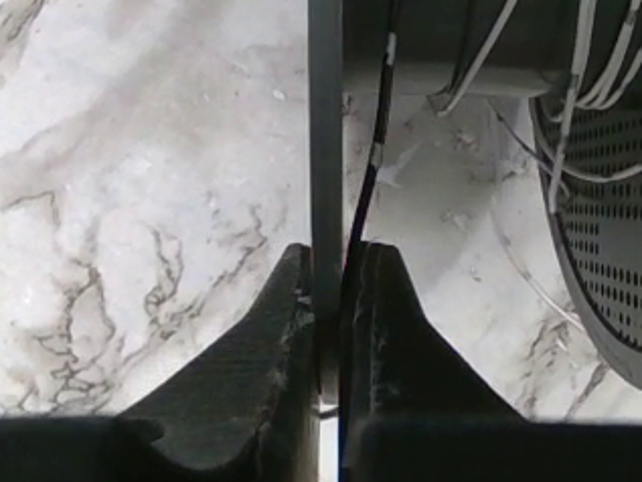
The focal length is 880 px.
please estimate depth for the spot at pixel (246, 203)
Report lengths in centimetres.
Roughly 28.8 cm.

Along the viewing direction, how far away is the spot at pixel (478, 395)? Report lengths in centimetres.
About 8.5 cm.

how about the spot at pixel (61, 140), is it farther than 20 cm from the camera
Yes.

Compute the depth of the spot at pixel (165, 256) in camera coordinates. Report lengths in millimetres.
I'd say 291 mm.

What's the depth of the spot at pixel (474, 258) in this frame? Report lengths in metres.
Around 0.288 m.

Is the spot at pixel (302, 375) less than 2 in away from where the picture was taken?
No.

